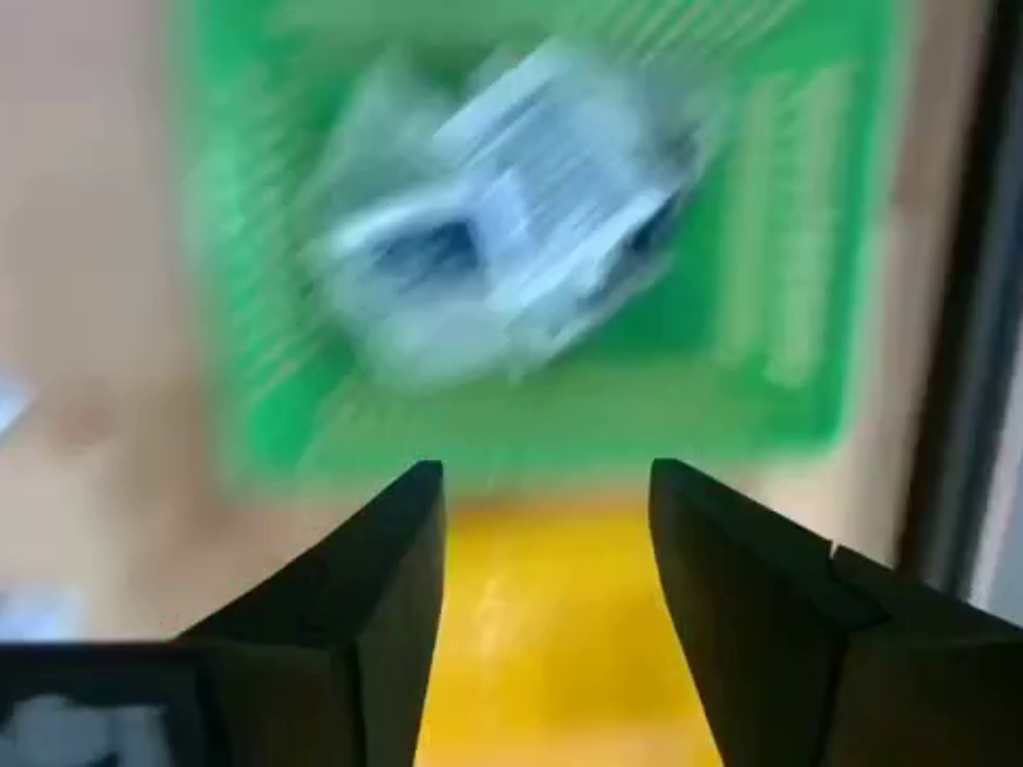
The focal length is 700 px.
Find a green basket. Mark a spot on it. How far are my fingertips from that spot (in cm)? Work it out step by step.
Where the fingertips would meet: pixel (562, 501), depth ≈ 10.9 cm
Green basket: pixel (706, 380), depth ≈ 20.8 cm
Ahead = object depth − fingertip depth = 20.8 − 10.9 = 9.9 cm
Right of the fingertips ≈ 5.3 cm
Down from the fingertips ≈ -1.9 cm
Total distance = √(ahead² + right² + down²) = √(9.9² + 5.3² + (-1.9)²) = 11.4 cm
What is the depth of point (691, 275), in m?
0.218
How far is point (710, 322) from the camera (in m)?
0.222
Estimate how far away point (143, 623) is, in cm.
23.9
